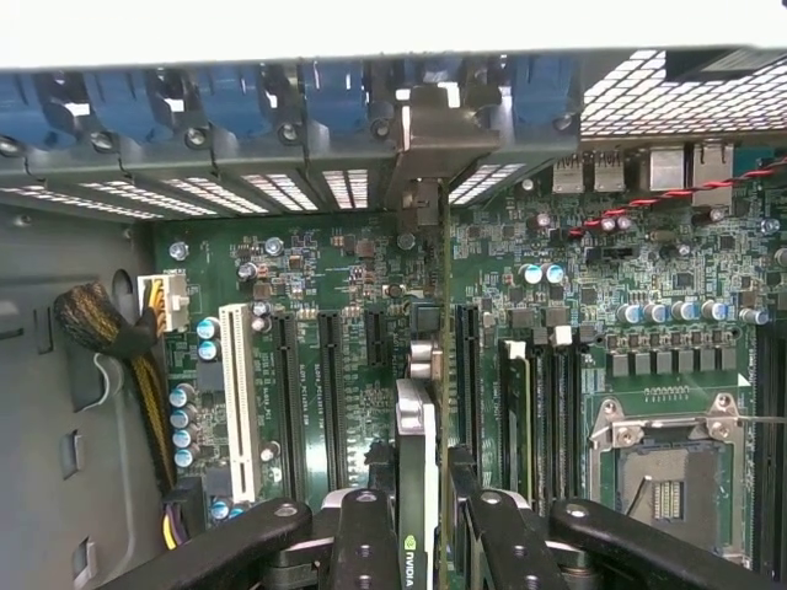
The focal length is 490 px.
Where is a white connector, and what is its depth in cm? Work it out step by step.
Pixel: (240, 385)
Edge pixels: (234, 304), (247, 501)
Span in pixels = √((247 - 234)² + (501 - 304)²) = 197 px
Actual span ≈ 8.6 cm
Distance = focal length · actual span / span in pixels = 490 · 8.6 / 197 = 21.4 cm
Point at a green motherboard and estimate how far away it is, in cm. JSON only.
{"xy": [333, 258], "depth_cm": 21.7}
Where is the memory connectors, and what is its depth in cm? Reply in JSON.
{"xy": [541, 407], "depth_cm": 22.5}
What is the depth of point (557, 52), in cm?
6.8
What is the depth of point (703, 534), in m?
0.23
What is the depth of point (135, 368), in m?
0.20
